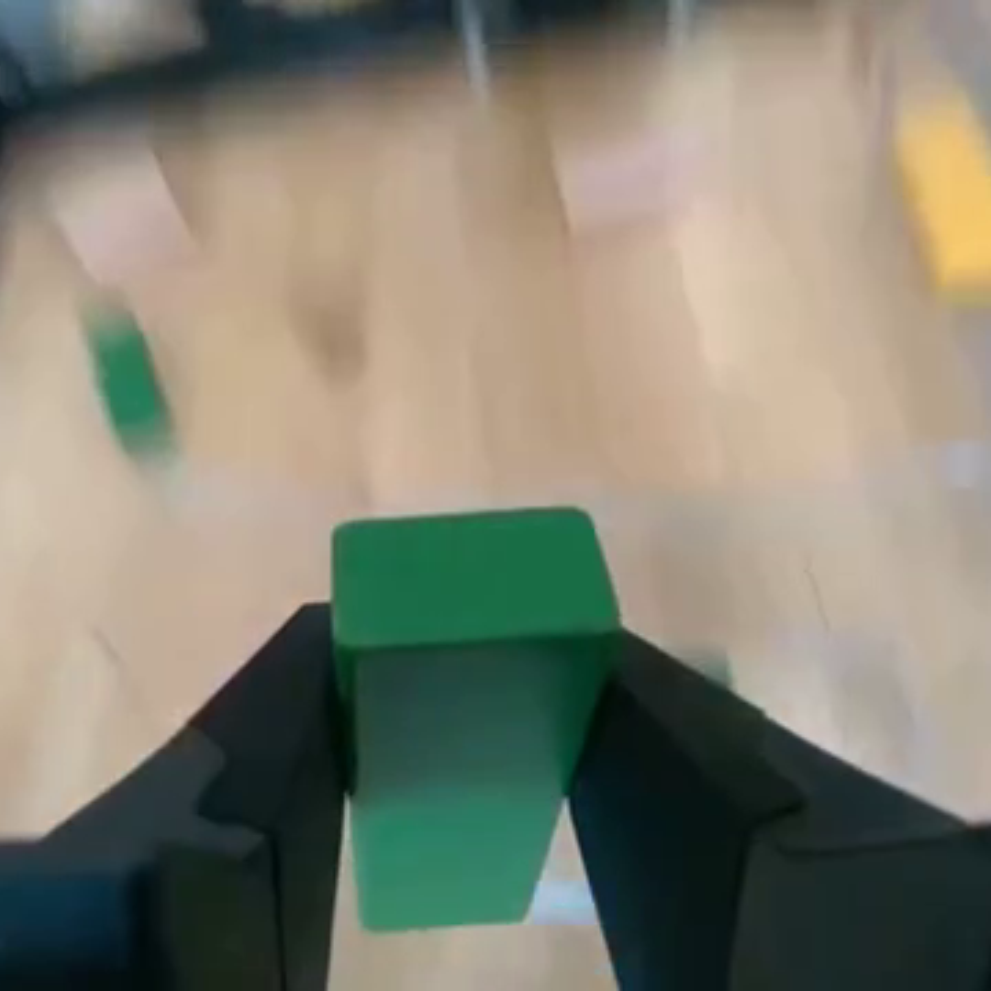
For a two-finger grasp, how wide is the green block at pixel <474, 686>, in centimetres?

roughly 2.3cm

